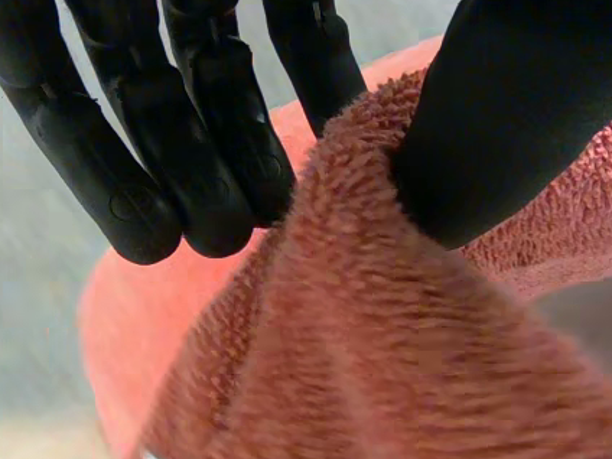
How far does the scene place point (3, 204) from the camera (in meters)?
0.55

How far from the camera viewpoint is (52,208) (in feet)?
1.85

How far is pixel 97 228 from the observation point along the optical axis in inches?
22.76

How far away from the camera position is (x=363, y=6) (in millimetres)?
666

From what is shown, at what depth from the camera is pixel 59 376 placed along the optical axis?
1.863 ft

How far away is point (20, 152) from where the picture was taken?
0.56 metres

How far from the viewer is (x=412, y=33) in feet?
2.24

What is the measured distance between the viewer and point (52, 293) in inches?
22.26

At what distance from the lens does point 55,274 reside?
566mm
